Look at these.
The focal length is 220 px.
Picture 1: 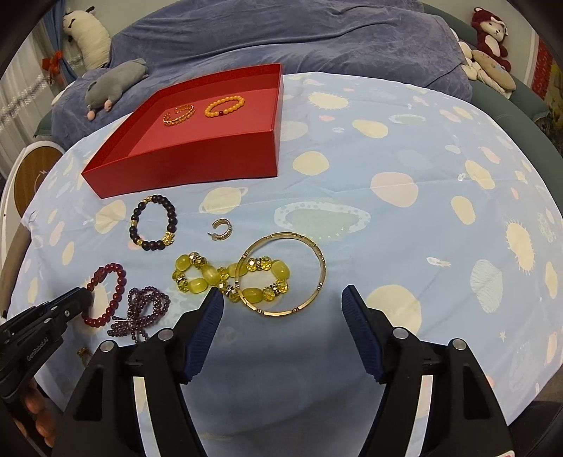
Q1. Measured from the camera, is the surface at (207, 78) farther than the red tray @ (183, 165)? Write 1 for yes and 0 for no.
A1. 1

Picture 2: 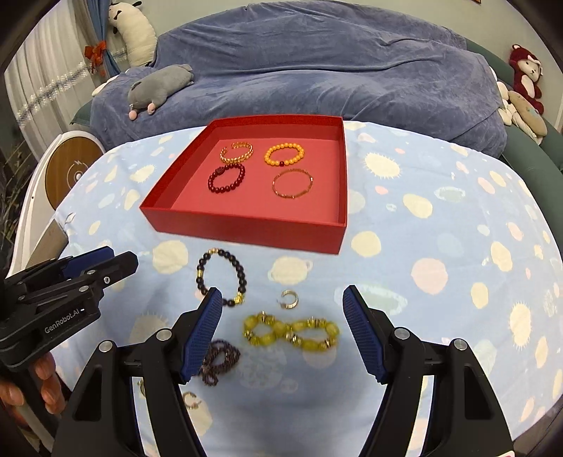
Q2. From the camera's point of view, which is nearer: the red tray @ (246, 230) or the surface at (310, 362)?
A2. surface at (310, 362)

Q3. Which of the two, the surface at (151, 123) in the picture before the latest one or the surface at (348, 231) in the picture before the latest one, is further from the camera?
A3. surface at (151, 123) in the picture before the latest one

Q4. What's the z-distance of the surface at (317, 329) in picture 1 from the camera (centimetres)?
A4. 12.2

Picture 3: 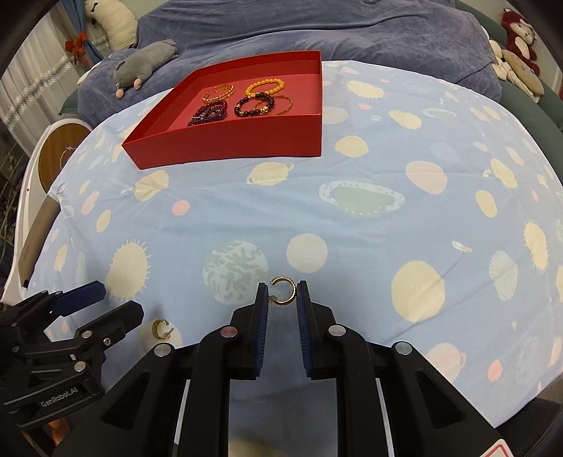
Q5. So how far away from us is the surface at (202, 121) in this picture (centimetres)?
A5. 24.8

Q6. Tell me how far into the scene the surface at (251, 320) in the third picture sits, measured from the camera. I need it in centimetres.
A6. 8.6

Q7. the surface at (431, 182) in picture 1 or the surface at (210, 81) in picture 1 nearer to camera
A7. surface at (431, 182) in picture 1

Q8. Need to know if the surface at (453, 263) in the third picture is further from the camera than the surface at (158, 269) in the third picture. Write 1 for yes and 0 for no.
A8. 0

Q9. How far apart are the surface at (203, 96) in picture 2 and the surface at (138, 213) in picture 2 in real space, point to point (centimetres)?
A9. 77.8

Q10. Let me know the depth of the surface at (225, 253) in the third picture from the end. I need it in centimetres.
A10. 15.5

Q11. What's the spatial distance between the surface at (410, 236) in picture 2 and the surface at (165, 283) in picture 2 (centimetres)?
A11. 28.6

